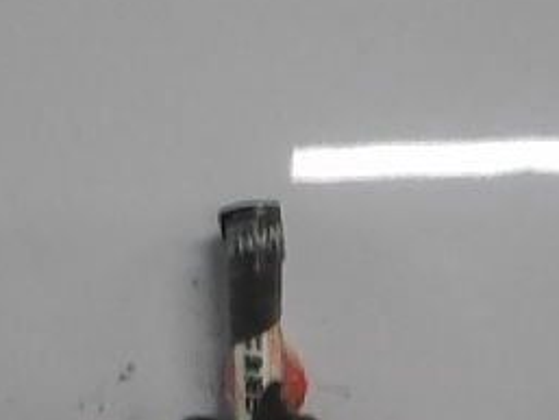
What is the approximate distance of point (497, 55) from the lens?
1.245 ft

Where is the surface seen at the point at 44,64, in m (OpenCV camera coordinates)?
(-0.081, -0.050, 0.370)

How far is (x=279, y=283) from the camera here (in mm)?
361

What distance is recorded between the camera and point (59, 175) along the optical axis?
37.2 centimetres

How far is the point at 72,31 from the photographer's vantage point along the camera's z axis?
37.0cm

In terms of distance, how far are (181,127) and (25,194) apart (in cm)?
6.0

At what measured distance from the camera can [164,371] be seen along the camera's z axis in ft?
1.24

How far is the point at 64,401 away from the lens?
375 mm

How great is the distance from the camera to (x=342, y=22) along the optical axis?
0.38 meters

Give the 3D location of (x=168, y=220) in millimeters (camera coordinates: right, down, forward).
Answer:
(-39, 4, 375)

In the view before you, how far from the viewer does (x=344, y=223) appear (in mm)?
379

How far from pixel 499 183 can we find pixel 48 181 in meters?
0.16

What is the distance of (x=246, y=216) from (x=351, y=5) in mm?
84

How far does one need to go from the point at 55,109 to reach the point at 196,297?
8.2 cm

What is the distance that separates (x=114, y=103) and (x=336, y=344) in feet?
0.38

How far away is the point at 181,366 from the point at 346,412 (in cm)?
6.2

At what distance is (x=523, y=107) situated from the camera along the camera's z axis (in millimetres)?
381

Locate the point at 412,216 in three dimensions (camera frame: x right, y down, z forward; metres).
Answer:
(0.047, 0.002, 0.380)
